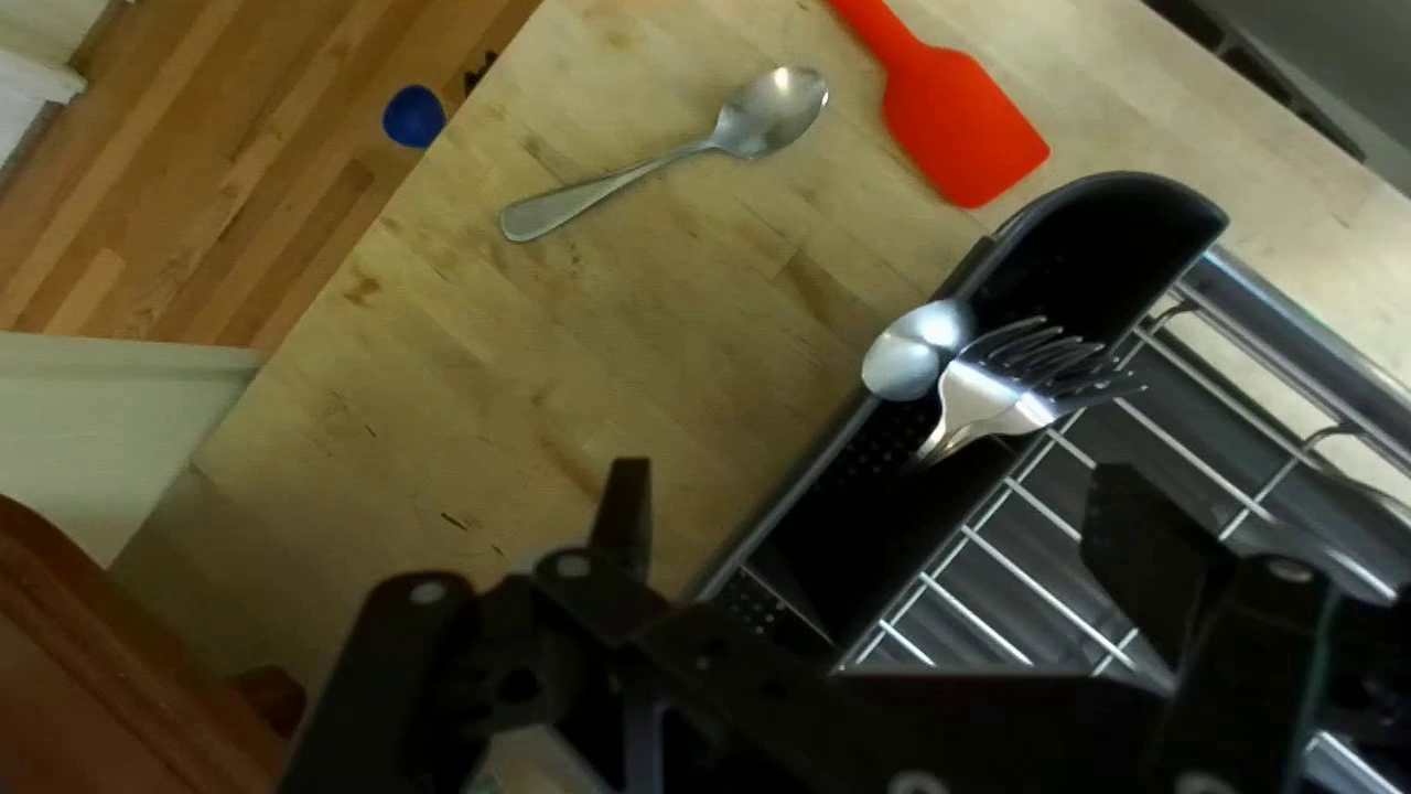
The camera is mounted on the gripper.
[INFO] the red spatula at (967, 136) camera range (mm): 423
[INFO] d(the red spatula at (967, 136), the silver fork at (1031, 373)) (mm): 210
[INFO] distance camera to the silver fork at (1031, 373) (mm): 260
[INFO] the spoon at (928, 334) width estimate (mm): 22
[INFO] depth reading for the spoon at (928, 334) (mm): 276
